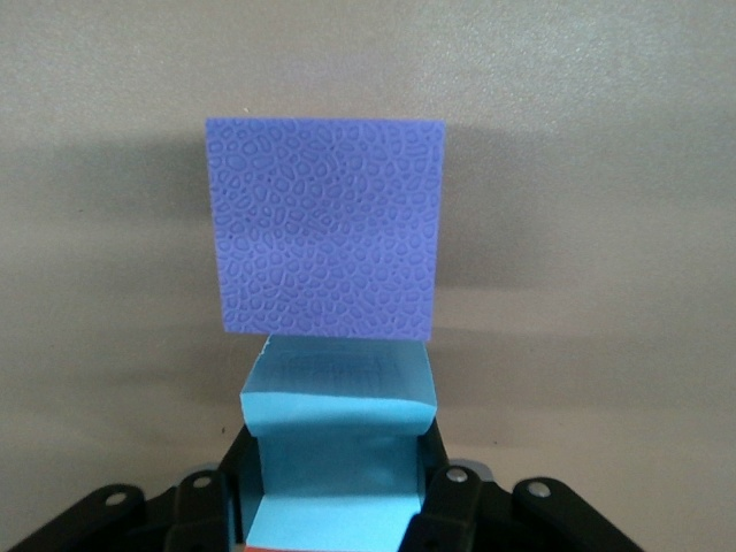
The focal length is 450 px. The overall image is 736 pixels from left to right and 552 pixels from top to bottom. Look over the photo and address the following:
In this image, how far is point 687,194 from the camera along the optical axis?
169 millimetres

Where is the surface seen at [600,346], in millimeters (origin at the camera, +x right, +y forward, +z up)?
(100, 193, -30)

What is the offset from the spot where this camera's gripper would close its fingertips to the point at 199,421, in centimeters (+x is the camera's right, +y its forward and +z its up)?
(-7.4, 5.6, -1.2)

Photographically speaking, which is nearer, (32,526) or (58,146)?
(58,146)

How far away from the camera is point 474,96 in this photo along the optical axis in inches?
6.41

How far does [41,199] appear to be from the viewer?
0.187m

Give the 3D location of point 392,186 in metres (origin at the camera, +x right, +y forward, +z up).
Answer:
(0.006, 0.116, 0.024)

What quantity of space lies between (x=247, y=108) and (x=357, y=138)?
0.077m

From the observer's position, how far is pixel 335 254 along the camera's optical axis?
0.123 meters

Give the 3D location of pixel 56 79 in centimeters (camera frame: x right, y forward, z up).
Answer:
(-12.1, 17.0, 7.6)

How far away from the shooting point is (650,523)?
0.223 meters

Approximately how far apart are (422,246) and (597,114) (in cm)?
9.6

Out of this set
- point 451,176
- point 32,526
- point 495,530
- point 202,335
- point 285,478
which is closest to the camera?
point 495,530

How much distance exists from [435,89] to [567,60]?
4.7cm

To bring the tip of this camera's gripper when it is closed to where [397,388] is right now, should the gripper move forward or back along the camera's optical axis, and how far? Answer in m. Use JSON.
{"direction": "back", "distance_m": 0.023}

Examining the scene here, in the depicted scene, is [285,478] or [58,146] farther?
[58,146]

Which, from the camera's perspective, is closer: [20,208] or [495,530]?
[495,530]

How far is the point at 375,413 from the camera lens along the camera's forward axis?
0.138 m

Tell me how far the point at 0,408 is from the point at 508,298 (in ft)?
0.841

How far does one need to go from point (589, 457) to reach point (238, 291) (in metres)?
0.185

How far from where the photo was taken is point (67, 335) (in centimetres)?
20.8

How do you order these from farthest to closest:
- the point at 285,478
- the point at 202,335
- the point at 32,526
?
the point at 32,526, the point at 202,335, the point at 285,478

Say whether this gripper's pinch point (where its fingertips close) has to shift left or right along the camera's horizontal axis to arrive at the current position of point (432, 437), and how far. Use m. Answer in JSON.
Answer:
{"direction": "right", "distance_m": 0.030}

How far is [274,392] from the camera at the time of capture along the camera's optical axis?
137 millimetres

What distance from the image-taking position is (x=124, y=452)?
23.0cm

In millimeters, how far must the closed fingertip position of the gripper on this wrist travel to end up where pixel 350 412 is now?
32

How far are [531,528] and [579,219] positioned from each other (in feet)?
0.388
